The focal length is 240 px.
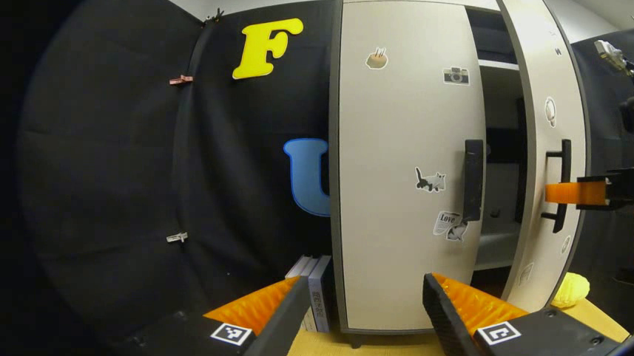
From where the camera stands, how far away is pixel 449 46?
32.0cm

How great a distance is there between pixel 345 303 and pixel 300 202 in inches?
18.31

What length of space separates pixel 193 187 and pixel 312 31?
85.5cm

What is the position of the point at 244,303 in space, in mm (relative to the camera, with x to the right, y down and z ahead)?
(-44, 79, 111)

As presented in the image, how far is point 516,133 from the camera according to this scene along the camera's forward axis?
0.530m

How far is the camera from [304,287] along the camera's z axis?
14.3cm

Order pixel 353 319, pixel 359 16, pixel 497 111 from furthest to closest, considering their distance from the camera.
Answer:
pixel 497 111
pixel 353 319
pixel 359 16

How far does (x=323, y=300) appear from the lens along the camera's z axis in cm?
56.0

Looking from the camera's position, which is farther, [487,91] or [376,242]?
[487,91]

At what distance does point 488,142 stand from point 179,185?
1143 millimetres

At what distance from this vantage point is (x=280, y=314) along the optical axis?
10.3 cm

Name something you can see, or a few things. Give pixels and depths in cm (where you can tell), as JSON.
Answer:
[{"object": "shoe cabinet", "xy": [404, 194], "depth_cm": 37.7}, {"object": "square black-and-white marker tags", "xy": [231, 333]}, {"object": "small paper-like sticker", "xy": [450, 224], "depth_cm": 36.1}]

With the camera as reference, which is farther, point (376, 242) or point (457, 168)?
point (376, 242)

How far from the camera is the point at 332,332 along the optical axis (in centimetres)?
57.9

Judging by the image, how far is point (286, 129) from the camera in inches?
32.53

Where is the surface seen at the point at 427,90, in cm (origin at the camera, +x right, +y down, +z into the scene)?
(18.2, -17.1, 34.4)

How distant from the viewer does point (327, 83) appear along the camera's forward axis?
77.3 centimetres

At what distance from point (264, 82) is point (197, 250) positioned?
2.758 feet
